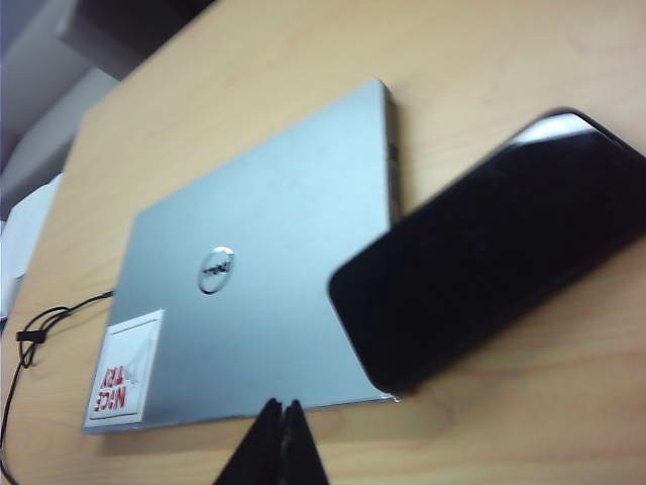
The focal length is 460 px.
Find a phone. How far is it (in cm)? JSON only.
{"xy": [555, 201], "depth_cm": 22.1}
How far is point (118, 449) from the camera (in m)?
0.392
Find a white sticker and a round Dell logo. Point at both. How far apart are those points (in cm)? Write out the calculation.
White sticker: at (119, 388), depth ≈ 38.9 cm
Round Dell logo: at (216, 268), depth ≈ 37.1 cm
Offset across the image ≈ 13.4 cm
Depth offset = 38.9 − 37.1 = 1.8 cm
Straight-line distance = √(offset across the image² + depth offset²) = √(13.4² + 1.8²) = 13.5 cm
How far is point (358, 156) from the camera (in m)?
0.317
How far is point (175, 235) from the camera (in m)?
0.435
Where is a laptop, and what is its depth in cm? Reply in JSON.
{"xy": [223, 325], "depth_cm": 33.6}
